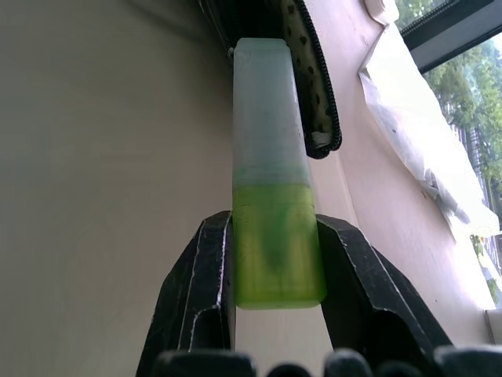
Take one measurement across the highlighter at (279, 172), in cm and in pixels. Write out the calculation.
True size ≈ 2.4 cm
Opposite edges: (232, 174), (309, 172)
Size in pixels = sqrt((309 - 232)^2 + (174 - 172)^2) = 77 px
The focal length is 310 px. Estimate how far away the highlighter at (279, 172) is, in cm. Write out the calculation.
Depth = focal length * true size / size in pixels = 310 * 2.4 / 77 = 9.7 cm
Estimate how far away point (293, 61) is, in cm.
14.2
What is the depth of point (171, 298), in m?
0.06
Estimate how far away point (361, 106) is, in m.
0.38
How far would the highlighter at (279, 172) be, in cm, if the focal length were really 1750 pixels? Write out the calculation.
Depth = focal length * true size / size in pixels = 1750 * 2.4 / 77 = 54.5 cm
